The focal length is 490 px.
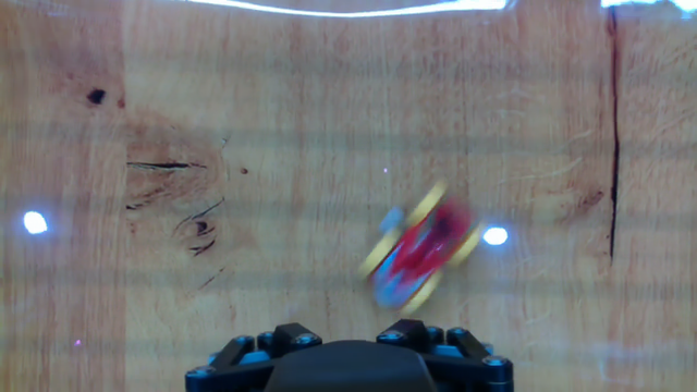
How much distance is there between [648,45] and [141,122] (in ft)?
0.931

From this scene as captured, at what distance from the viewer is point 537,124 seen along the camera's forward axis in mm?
275

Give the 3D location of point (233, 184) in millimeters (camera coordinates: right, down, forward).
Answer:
(-67, -10, 275)

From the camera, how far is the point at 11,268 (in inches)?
10.88

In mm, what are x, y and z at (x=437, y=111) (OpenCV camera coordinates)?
(47, -51, 274)

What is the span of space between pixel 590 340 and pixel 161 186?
25.9 cm

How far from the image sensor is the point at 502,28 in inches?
10.66

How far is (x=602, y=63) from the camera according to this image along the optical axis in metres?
0.273

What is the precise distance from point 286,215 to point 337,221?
28 millimetres

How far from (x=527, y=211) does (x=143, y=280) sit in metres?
0.220

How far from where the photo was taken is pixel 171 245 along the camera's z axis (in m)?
0.277

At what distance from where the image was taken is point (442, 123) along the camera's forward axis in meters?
0.274

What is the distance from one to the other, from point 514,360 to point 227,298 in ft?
0.553

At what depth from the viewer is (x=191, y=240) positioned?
0.277 m

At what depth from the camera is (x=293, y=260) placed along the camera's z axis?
10.98 inches

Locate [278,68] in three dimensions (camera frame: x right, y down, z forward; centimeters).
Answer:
(-4.1, -7.4, 27.1)

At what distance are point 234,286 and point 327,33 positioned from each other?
0.151 meters

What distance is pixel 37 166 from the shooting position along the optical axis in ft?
0.896
